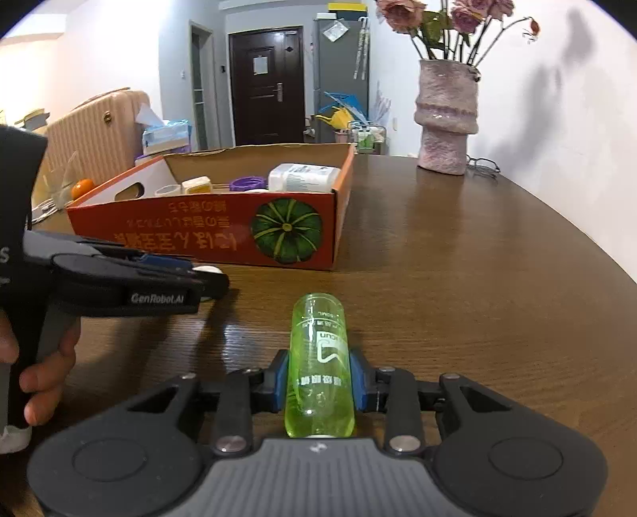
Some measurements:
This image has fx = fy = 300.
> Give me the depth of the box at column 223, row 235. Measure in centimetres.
The depth is 24 centimetres.
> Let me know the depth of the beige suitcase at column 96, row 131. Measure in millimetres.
That's 464 millimetres.
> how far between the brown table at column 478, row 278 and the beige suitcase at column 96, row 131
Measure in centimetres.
Roughly 78 centimetres.
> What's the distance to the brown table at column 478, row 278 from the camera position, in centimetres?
Approximately 24 centimetres.
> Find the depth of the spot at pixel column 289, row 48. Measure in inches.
I'd estimate 136 inches.
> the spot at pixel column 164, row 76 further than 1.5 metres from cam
yes
